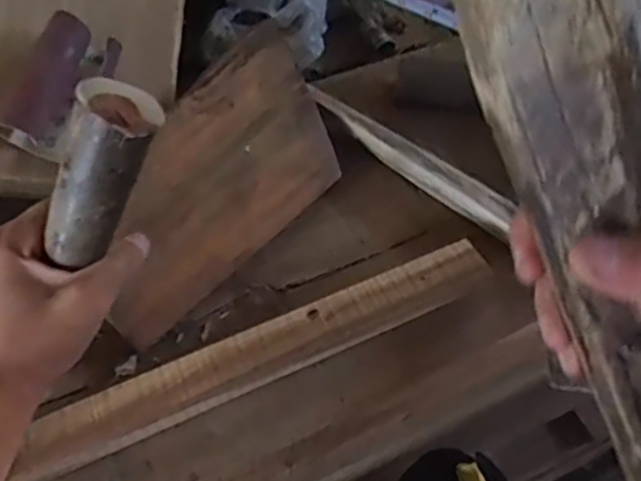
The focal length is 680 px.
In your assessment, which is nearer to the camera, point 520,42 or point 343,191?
point 520,42

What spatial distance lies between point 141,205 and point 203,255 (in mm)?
56

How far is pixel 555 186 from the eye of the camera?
0.197m

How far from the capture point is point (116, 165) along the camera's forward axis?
0.293 meters

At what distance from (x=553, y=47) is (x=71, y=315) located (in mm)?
236

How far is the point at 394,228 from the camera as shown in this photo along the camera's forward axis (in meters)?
0.541

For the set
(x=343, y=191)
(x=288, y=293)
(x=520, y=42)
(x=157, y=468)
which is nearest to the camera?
(x=520, y=42)

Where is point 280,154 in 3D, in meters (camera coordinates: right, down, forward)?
(-0.031, -0.067, 0.534)

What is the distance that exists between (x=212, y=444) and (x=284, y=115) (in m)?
0.258

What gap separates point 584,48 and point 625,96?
0.018 m

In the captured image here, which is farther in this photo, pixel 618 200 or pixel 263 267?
pixel 263 267

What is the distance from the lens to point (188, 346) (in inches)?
18.86

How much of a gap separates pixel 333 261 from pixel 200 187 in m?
0.114

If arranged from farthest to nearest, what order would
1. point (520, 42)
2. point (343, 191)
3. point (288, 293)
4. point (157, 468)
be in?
point (343, 191)
point (288, 293)
point (157, 468)
point (520, 42)

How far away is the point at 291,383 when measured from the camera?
1.526ft

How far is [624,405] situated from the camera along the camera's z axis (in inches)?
8.86

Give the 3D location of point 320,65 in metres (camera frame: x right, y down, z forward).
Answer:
(0.000, -0.169, 0.667)

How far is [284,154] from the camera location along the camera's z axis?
53.4 cm

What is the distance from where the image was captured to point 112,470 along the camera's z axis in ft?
1.422

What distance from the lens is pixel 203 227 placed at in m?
0.500

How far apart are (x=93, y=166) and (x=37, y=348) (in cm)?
8.5

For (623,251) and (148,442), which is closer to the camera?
(623,251)

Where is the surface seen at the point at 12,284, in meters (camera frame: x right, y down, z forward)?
(-0.141, 0.020, 0.317)
